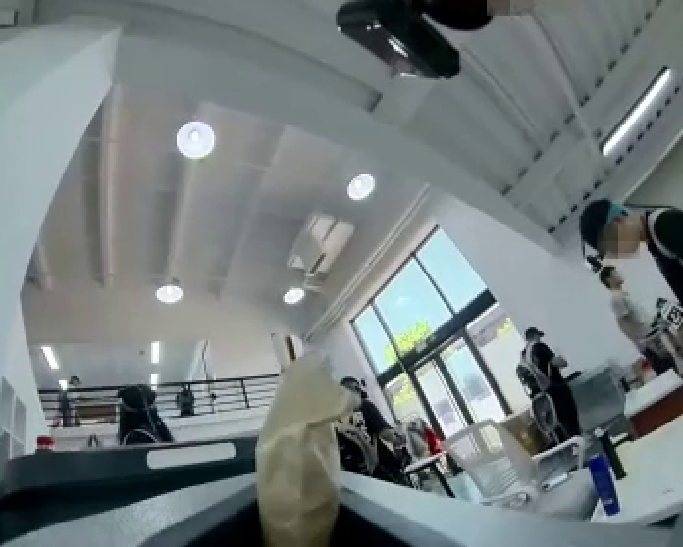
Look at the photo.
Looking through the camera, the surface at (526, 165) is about 2.8 meters away.
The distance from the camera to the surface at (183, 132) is 3.3 meters.
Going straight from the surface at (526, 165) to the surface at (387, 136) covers 1.9 meters.
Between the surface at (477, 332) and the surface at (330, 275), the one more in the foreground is the surface at (477, 332).
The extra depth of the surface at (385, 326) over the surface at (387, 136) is 4.7 meters.
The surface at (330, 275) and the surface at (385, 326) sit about 1.7 meters from each other.
